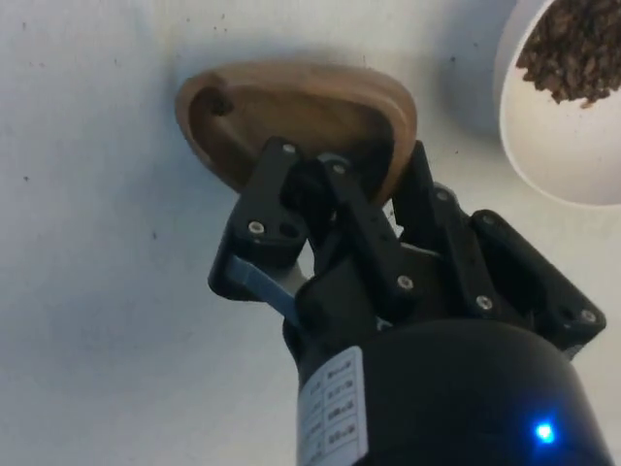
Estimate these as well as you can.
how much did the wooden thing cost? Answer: i can't tell its price from a photo.
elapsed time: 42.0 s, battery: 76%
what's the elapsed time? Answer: 42.0 s
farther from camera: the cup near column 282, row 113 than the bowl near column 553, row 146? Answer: no
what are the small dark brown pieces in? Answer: they're in the white round container.
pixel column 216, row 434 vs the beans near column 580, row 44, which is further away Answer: pixel column 216, row 434
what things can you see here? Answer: a black gripper, a wooden scoop-like dish, a white container with brown bits, a pale surface
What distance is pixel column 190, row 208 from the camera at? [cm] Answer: about 30.9cm
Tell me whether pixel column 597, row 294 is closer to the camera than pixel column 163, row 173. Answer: no
